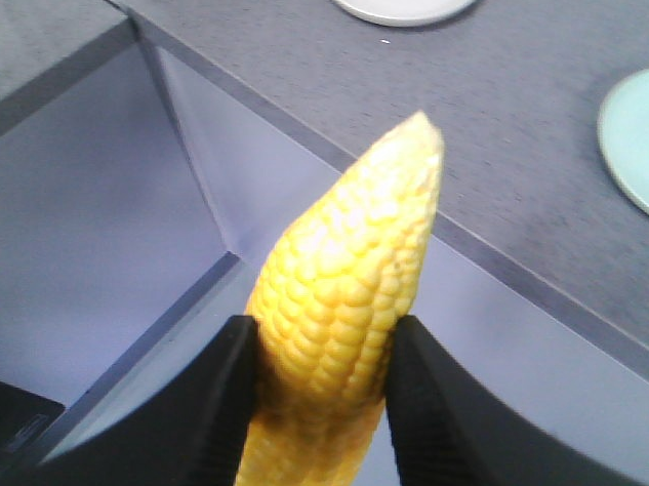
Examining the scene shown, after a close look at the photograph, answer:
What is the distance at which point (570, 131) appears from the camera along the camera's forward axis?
1.570 feet

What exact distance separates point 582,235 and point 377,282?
0.382 metres

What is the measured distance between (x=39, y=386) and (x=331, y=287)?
985 mm

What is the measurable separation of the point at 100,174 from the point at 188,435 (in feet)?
2.419

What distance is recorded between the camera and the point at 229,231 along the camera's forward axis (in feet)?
3.562

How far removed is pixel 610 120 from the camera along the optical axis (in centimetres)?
46.4

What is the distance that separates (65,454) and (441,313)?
0.603 m

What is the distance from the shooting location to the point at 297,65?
53.8 centimetres

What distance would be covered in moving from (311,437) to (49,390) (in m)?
0.997

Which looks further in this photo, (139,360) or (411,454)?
(139,360)

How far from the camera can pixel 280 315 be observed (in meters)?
0.114

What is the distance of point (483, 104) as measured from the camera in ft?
1.638

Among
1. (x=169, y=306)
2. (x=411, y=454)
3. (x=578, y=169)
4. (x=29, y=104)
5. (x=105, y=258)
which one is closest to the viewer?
(x=411, y=454)

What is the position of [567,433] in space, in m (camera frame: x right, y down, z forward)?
(0.308, 0.241, 0.659)

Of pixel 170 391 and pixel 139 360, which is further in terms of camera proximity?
pixel 139 360

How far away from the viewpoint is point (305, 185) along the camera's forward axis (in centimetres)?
63.5

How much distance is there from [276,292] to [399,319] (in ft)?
0.093

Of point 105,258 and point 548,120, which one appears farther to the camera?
point 105,258

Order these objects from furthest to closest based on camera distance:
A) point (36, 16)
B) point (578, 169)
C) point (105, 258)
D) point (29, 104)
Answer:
point (105, 258), point (36, 16), point (29, 104), point (578, 169)

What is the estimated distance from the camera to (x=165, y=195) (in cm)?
87.0

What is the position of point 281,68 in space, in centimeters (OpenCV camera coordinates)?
(-4.6, -18.7, 53.8)

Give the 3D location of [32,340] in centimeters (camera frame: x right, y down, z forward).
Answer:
(-47.1, 15.8, 83.2)

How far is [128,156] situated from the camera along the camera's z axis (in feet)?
2.464
